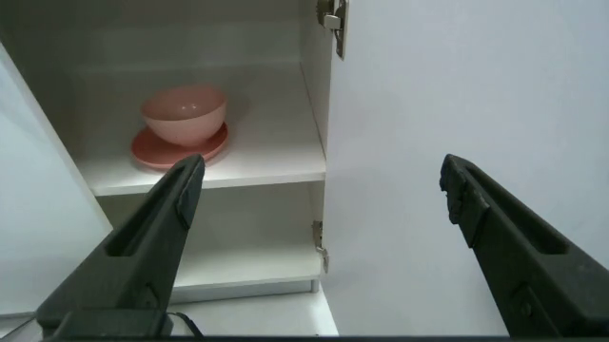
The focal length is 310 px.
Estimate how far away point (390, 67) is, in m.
0.24
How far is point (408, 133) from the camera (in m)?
0.23
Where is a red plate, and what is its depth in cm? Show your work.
Location: (157, 153)
Edge pixels: (131, 149), (224, 144)
Apparent size = √((224 - 131)² + (149 - 144)²) = 93 px
Physical size ≈ 15.8 cm
Depth = focal length × physical size / apparent size = 310 × 15.8 / 93 = 52.7 cm
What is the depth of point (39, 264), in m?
0.52
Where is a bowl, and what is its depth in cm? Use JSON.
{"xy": [185, 109], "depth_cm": 56.5}
